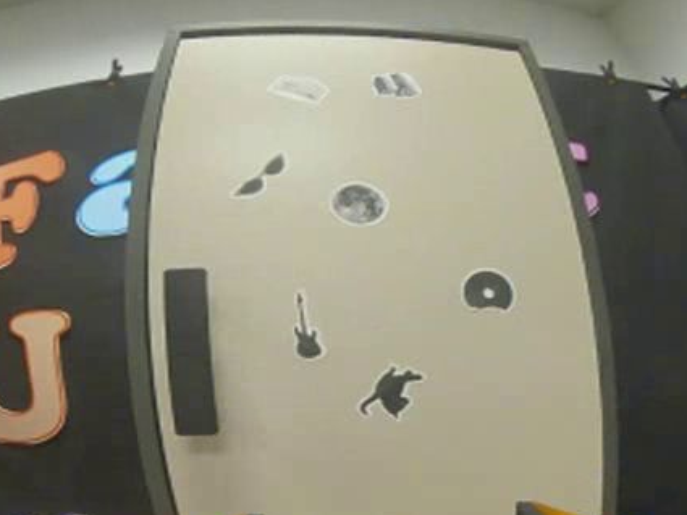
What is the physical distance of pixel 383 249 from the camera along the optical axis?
0.42 m

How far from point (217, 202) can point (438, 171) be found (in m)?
0.19

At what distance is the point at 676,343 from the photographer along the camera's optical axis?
0.99 m

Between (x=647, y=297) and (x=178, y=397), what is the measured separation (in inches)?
40.88

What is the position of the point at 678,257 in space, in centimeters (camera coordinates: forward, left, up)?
(105.6, -76.8, 2.9)

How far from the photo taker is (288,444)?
0.37m

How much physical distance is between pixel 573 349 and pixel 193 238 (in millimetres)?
329

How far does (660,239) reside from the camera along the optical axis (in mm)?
1072

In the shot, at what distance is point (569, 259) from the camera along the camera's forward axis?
1.439ft

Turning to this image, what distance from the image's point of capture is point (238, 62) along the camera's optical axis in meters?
0.46

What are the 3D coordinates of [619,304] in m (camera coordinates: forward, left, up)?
(1.019, -0.589, -0.098)

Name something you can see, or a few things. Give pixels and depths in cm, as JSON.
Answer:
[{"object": "tall cabinet", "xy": [379, 349], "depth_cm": 39.4}, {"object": "dark vertical handle", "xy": [188, 349], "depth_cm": 34.5}]

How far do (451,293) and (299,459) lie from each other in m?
0.19

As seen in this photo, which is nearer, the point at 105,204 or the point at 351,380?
the point at 351,380

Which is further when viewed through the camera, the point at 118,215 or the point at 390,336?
the point at 118,215

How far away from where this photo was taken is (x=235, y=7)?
2.07 metres

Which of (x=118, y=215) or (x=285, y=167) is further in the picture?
(x=118, y=215)

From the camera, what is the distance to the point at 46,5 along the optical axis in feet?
6.48
